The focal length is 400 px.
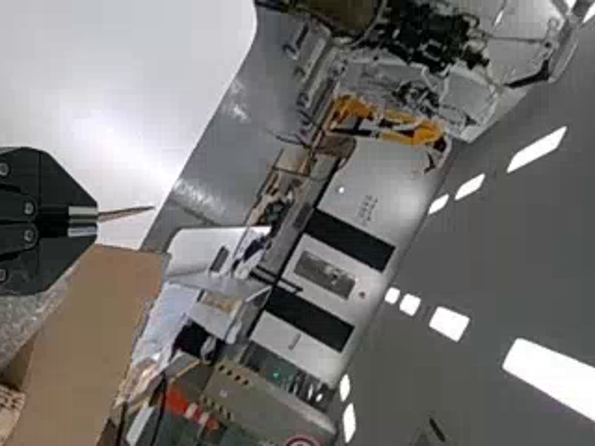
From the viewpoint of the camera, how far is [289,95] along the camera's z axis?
392.4cm

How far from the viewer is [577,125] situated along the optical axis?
181.50 inches

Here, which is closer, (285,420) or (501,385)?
(501,385)

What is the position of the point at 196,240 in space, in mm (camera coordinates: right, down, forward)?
(-300, 52, 1161)

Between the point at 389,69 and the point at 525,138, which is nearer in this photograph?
the point at 389,69

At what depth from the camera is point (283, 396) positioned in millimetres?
8080

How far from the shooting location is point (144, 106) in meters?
0.463

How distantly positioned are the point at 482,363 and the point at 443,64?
2.740m

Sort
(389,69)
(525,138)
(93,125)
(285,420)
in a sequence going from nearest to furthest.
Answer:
(93,125) < (389,69) < (525,138) < (285,420)

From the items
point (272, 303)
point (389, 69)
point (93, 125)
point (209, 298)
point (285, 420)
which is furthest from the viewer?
point (272, 303)

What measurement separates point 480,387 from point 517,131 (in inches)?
173.31

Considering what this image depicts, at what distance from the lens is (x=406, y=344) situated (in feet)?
21.585

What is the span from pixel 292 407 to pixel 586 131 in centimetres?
646.1

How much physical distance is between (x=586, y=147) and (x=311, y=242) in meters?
7.380

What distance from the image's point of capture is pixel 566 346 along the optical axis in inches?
115.24

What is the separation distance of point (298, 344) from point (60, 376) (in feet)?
35.963

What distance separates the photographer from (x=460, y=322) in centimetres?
487.2

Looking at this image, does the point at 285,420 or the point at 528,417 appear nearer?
the point at 528,417

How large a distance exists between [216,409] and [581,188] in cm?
710.2

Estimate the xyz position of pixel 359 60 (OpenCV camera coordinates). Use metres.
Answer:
(0.693, -1.856, 4.652)

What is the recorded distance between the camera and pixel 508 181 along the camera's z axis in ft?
19.185

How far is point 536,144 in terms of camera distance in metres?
5.471

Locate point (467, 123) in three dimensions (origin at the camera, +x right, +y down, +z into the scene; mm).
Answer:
(1531, -907, 3808)
